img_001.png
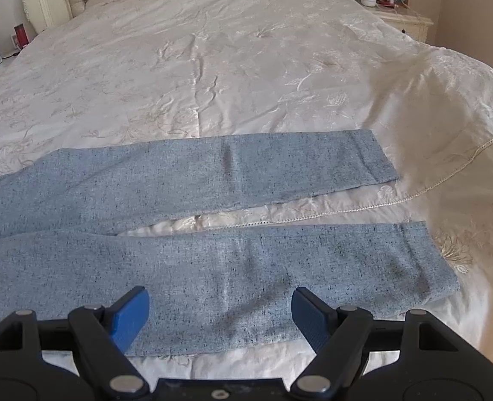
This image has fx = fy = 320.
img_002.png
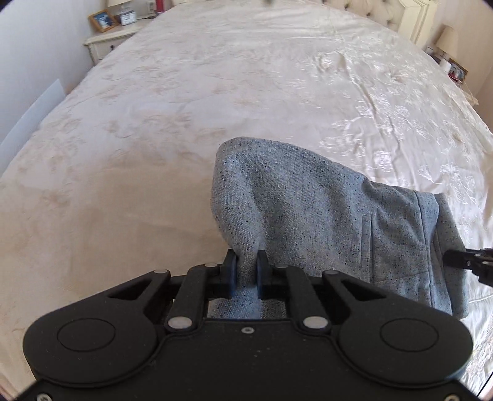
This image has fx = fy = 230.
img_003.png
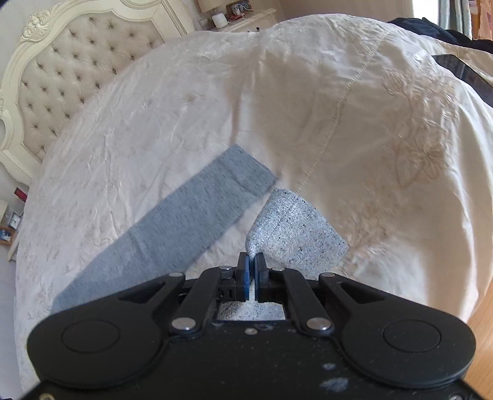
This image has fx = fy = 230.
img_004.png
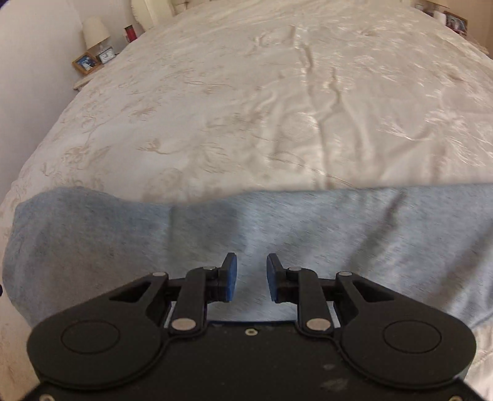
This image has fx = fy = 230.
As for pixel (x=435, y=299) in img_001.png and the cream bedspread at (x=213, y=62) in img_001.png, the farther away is the cream bedspread at (x=213, y=62) in img_001.png.
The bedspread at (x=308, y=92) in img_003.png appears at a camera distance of 38.2 centimetres.
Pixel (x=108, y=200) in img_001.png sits 48.2 centimetres from the camera.
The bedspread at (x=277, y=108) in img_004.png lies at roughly 30.6 centimetres from the camera.
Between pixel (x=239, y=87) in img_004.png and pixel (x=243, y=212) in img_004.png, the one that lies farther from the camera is pixel (x=239, y=87) in img_004.png.
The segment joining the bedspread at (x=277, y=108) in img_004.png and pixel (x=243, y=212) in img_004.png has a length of 17.3 centimetres.
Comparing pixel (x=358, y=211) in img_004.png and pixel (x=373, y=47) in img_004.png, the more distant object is pixel (x=373, y=47) in img_004.png.
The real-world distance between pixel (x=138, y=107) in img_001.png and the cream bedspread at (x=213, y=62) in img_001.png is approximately 28.5 centimetres.
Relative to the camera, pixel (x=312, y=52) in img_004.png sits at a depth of 42.1 centimetres.
